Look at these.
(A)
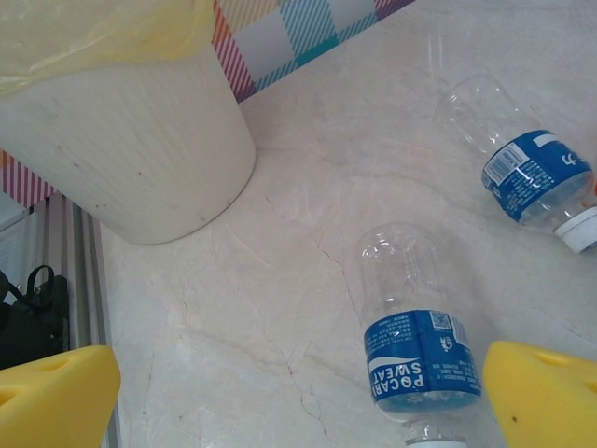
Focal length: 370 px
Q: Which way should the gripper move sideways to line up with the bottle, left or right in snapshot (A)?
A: Right.
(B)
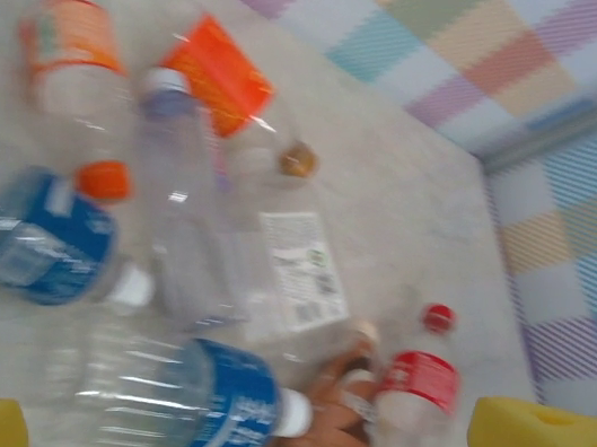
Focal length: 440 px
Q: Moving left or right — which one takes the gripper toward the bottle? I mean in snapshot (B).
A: Left.
